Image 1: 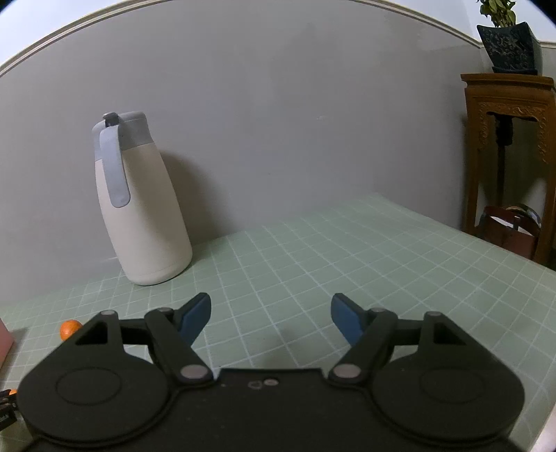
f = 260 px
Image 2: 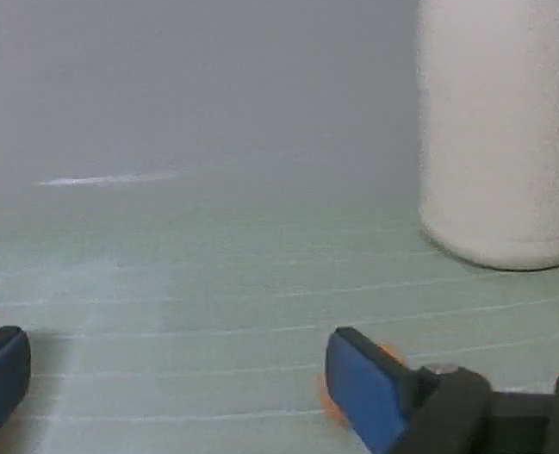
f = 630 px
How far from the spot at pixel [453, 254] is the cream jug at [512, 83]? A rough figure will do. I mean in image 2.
approx 120 mm

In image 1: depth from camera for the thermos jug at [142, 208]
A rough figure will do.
324 mm or so.

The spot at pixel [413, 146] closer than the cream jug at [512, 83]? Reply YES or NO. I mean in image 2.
NO

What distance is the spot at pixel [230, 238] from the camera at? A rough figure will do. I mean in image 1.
That's 491 mm.

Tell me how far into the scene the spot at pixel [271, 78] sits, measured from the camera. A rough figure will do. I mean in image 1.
The spot at pixel [271, 78] sits about 449 mm away.

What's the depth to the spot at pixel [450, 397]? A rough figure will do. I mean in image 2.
It's 90 mm away.

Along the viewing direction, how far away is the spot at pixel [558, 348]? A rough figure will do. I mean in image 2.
The camera is 304 mm from the spot at pixel [558, 348].

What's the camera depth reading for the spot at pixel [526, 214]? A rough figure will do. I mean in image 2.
I'd estimate 354 mm.

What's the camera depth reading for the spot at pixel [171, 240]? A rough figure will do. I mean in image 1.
Approximately 365 mm.

